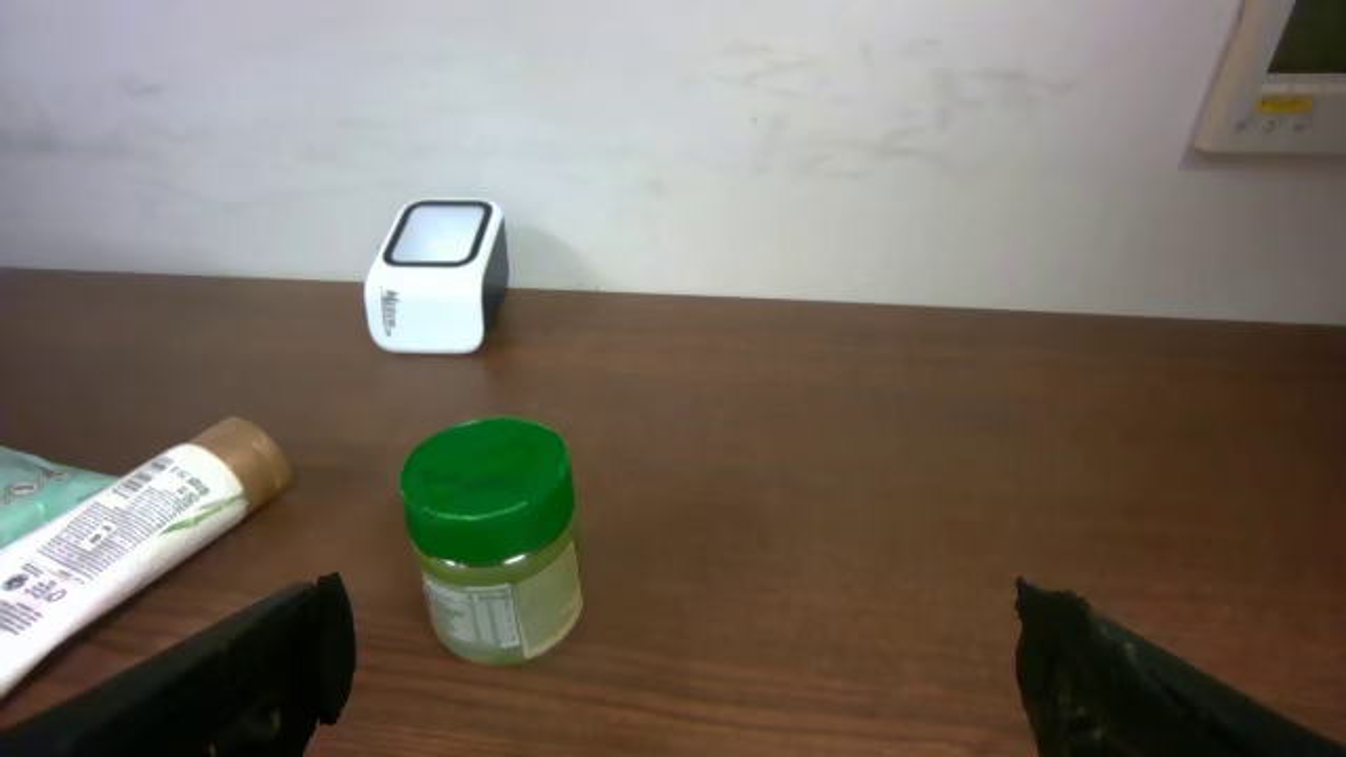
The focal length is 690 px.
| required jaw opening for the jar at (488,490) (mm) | 60 |
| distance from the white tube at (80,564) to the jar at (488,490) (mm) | 192 |
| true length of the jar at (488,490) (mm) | 101 |
